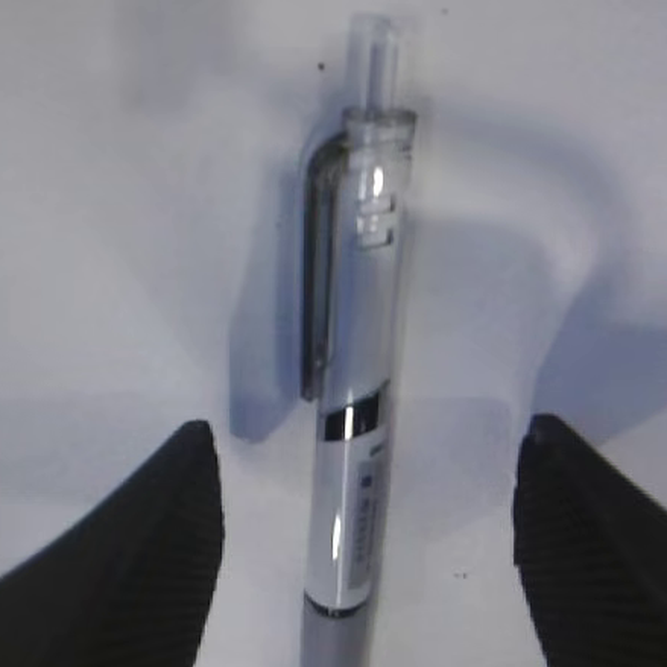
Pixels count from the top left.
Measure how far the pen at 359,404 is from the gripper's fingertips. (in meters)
0.008m.
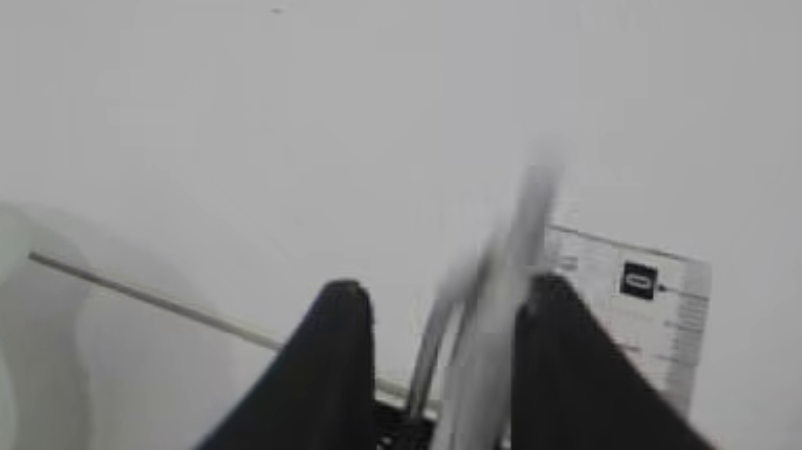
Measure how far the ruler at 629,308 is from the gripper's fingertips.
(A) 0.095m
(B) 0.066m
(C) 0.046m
(C)
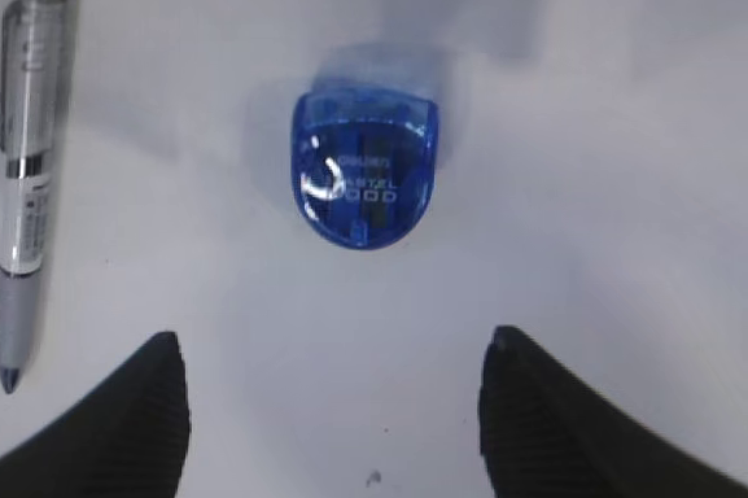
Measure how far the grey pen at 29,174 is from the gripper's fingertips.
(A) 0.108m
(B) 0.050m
(A)
